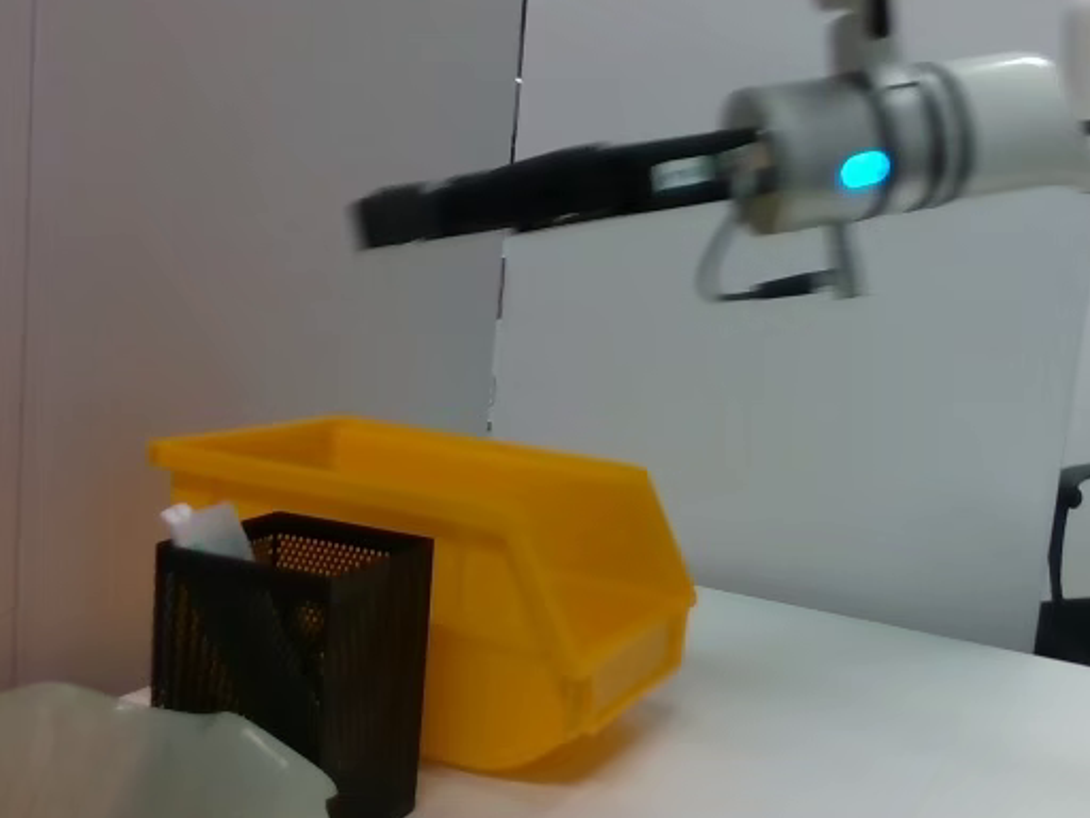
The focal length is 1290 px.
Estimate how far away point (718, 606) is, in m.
0.84
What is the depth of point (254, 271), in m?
0.69
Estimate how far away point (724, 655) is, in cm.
74.3
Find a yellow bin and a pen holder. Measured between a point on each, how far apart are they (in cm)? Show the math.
Yellow bin: pixel (580, 595), depth ≈ 64.1 cm
Pen holder: pixel (301, 640), depth ≈ 43.8 cm
Gap in the image plane ≈ 8.1 cm
Depth gap = 64.1 - 43.8 = 20.3 cm
Total distance = √(gap in the image plane² + depth gap²) = √(8.1² + 20.3²) = 21.9 cm
